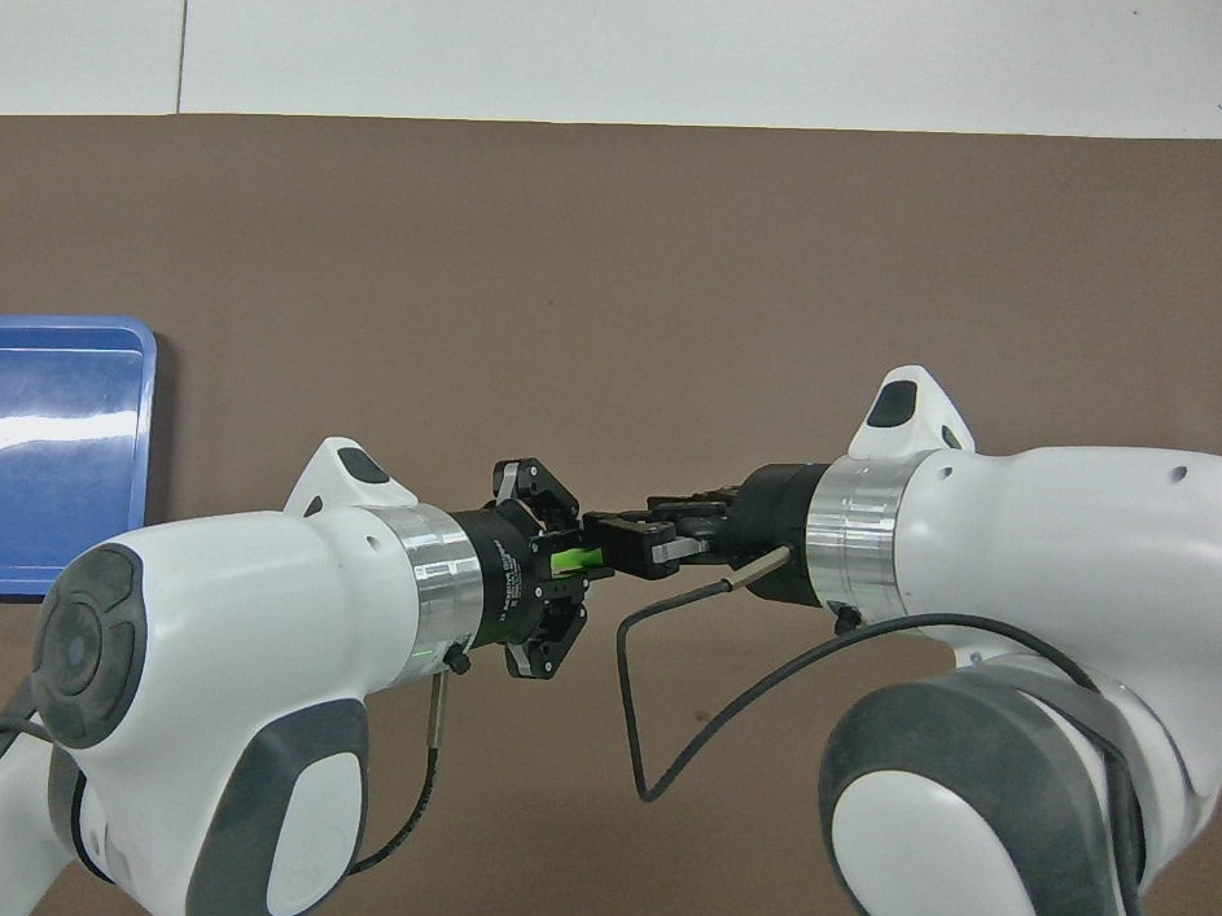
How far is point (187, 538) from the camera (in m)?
0.332
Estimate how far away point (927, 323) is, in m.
0.905
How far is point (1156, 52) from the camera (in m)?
0.953
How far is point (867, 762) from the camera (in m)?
0.312
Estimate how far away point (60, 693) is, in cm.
31.7
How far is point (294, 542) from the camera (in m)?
0.359
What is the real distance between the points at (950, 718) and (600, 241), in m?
0.702
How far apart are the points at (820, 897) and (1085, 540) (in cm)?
62.3
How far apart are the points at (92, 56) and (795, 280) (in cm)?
77.8
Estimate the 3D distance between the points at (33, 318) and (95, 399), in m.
0.099
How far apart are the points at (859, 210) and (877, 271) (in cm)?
6.7
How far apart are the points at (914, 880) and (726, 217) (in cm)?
75.0
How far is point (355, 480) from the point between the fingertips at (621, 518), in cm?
21.2
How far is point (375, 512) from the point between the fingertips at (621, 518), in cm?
22.2
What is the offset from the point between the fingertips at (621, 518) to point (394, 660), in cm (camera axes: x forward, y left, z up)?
-20.1, 11.7, -5.1
